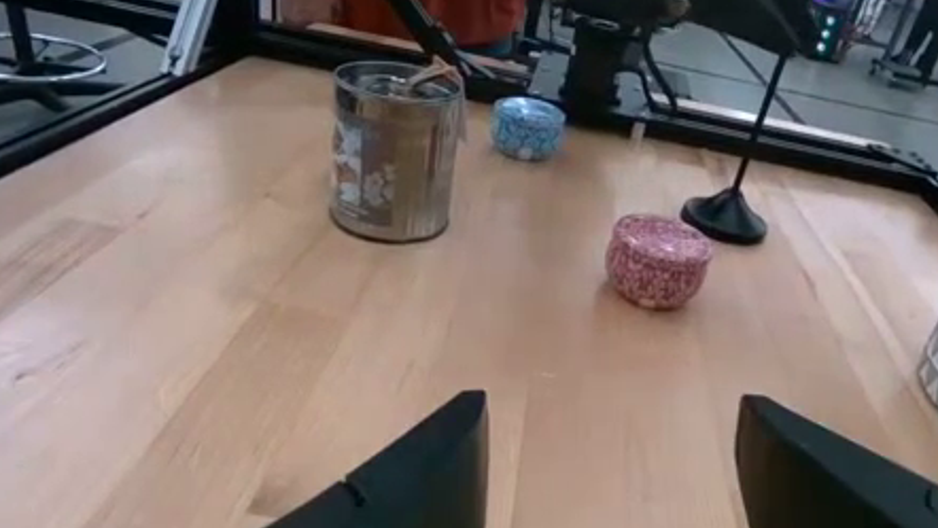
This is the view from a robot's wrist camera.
Could the gripper sweep through the whole right half of the photo and hit the pink patterned candle at (x=658, y=255)? -> yes
Which vertical line of a 3x3 composition grid lies closer to the pink patterned candle at (x=658, y=255): right or left? -> right
